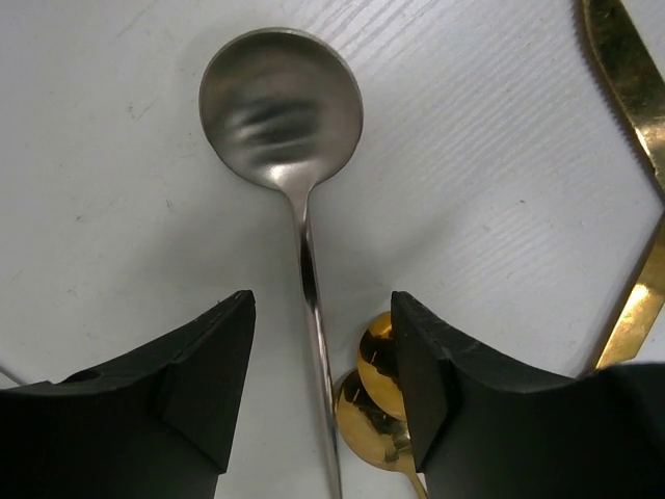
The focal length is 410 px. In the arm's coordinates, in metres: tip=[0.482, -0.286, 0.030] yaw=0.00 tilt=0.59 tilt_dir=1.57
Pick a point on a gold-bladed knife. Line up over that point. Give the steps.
Gold-bladed knife: pixel (631, 73)
Where the gripper would land: (320, 294)
Gap right in the image ≈ 0.100 m
Gap up in the image ≈ 0.076 m
Image right, in the arm's axes = (cos(yaw), sin(yaw)) = (cos(0.00), sin(0.00)) = (1.000, 0.000)
Image up, in the arm's axes = (-sin(yaw), cos(yaw)) = (0.000, 1.000)
Move = gap right × image right + gap up × image up = 0.100 × (1.000, 0.000) + 0.076 × (0.000, 1.000) = (0.100, 0.076) m
New position = tip + move = (0.482, -0.286) + (0.100, 0.076) = (0.582, -0.210) m
Length of the move = √(0.100² + 0.076²) = 0.126 m
Lined up already (within 0.02 m)? 0.126 ≥ 0.02, so no
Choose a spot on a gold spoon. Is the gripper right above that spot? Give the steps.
Gold spoon: pixel (377, 361)
Where the gripper would land: (320, 294)
Gap right in the image ≈ 0.022 m
Gap up in the image ≈ -0.028 m
Image right, in the arm's axes = (cos(yaw), sin(yaw)) = (cos(0.00), sin(0.00)) = (1.000, 0.000)
Image up, in the arm's axes = (-sin(yaw), cos(yaw)) = (0.000, 1.000)
Move = gap right × image right + gap up × image up = 0.022 × (1.000, 0.000) + (-0.028) × (0.000, 1.000) = (0.022, -0.028) m
New position = tip + move = (0.482, -0.286) + (0.022, -0.028) = (0.504, -0.314) m
Length of the move = √(0.022² + (-0.028)²) = 0.036 m
Lined up (within 0.02 m)? 0.036 ≥ 0.02, so no
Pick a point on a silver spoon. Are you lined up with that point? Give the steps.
Silver spoon: pixel (281, 103)
Where the gripper would land: (320, 294)
Gap right in the image ≈ -0.010 m
Gap up in the image ≈ 0.068 m
Image right, in the arm's axes = (cos(yaw), sin(yaw)) = (cos(0.00), sin(0.00)) = (1.000, 0.000)
Image up, in the arm's axes = (-sin(yaw), cos(yaw)) = (0.000, 1.000)
Move = gap right × image right + gap up × image up = -0.010 × (1.000, 0.000) + 0.068 × (0.000, 1.000) = (-0.010, 0.068) m
New position = tip + move = (0.482, -0.286) + (-0.010, 0.068) = (0.472, -0.218) m
Length of the move = √((-0.010)² + 0.068²) = 0.069 m
Lined up (within 0.02 m)? 0.069 ≥ 0.02, so no
